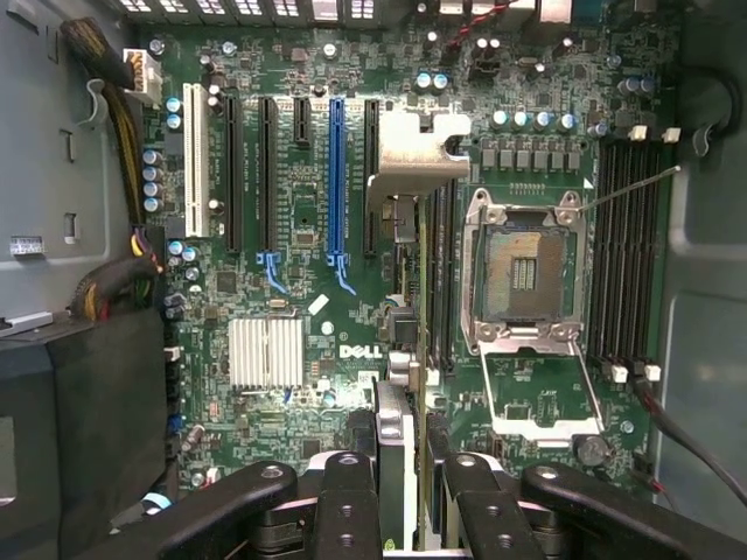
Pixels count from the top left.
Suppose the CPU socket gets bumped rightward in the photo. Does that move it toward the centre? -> No.
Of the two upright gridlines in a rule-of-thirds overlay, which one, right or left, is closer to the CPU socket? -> Right.
